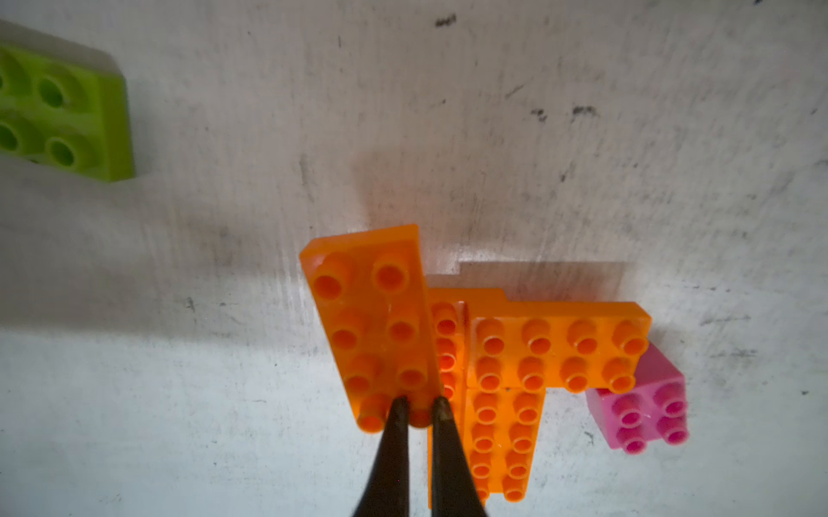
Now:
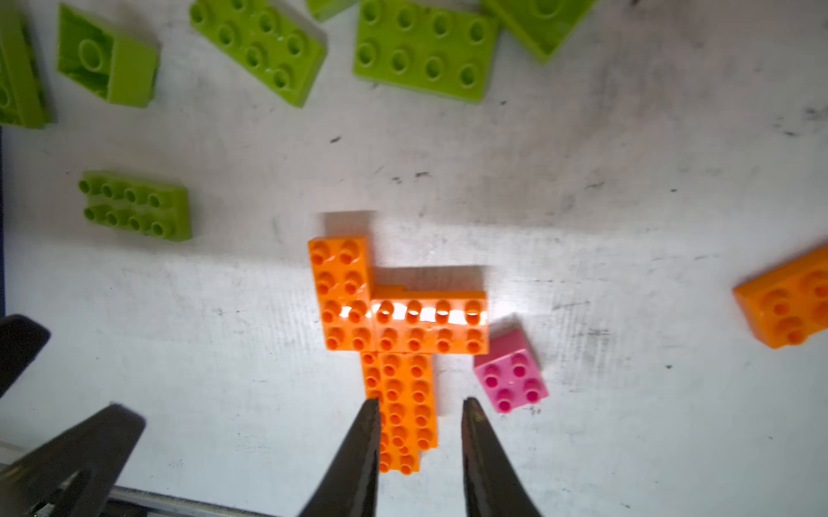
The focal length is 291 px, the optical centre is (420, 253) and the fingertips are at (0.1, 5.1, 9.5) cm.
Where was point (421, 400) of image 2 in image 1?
[525, 449]
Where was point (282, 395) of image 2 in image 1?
[288, 418]
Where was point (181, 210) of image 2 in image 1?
[112, 121]
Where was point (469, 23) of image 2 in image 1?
out of view
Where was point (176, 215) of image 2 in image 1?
[101, 129]
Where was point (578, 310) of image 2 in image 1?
[732, 326]
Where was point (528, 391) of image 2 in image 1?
[674, 430]
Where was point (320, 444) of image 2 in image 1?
[338, 473]
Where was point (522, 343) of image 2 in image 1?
[670, 369]
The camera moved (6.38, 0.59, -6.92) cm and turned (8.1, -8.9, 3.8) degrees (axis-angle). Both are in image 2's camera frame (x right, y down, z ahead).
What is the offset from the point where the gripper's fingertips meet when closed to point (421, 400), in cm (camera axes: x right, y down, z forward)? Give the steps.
Match in image 1: (525, 449)
Lens distortion: small
With the camera's turn undone = (525, 449) rotated by (-8.1, 8.9, -3.8) degrees = (614, 525)
Parallax in x = 614 − 421 = 193 px
Pixels from centre = 614 − 420 = 194 px
Depth = (focal length × move right − pixels from centre × move ahead) / parallax = (291 × 6.38 − 194 × (-6.92)) / 193 = (1856.58 − (-1342.48)) / 193 = 3199.06 / 193 = 16.6 cm
Right of the camera ≈ 0.1 cm
Down from the camera ≈ 7.9 cm
Offset = (right, down, depth) − fingertips = (0.1, 7.9, 16.6) − (0.1, 5.1, 9.5) = (0.0, 2.8, 7.1) cm
Would the fingertips close on that exact spot? no
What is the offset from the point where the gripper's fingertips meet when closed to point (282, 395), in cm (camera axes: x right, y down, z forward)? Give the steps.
Match in image 1: (288, 418)
Lens distortion: small
With the camera's turn undone = (288, 418) rotated by (-8.1, 8.9, -3.8) degrees = (342, 474)
Parallax in y = 474 − 395 = 79 px
Pixels from centre = 474 − 253 = 221 px
Depth = (focal length × move down − pixels from centre × move ahead) / parallax = (291 × 0.59 − 221 × (-6.92)) / 79 = (171.69 − (-1529.32)) / 79 = 1701.01 / 79 = 21.5 cm
Right of the camera ≈ -10.3 cm
Down from the camera ≈ 9.8 cm
Offset = (right, down, depth) − fingertips = (-10.3, 9.8, 21.5) − (0.1, 5.1, 9.5) = (-10.4, 4.7, 12.0) cm
Would the fingertips close on that exact spot? no
